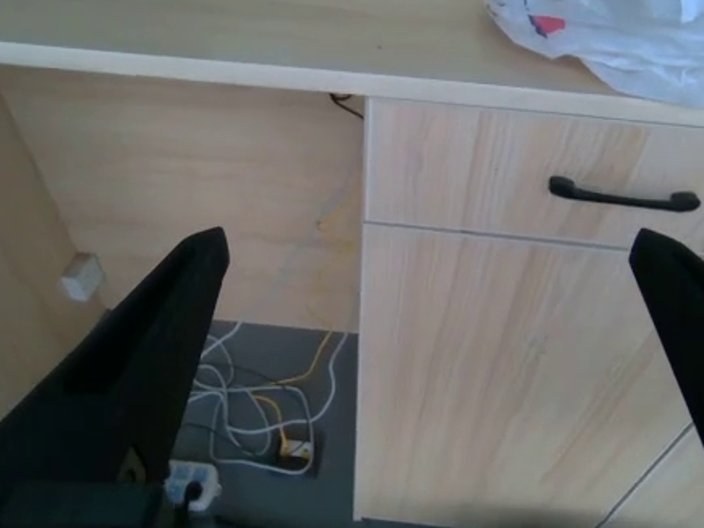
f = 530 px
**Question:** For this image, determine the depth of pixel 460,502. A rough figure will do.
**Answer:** Roughly 94 cm

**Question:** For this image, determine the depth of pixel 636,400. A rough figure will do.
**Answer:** Roughly 66 cm

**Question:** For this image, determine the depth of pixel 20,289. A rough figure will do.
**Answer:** Roughly 117 cm

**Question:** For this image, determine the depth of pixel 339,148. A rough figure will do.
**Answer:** Roughly 102 cm

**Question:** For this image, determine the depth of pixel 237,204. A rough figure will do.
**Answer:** Roughly 116 cm

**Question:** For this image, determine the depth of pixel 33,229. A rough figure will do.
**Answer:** Roughly 117 cm

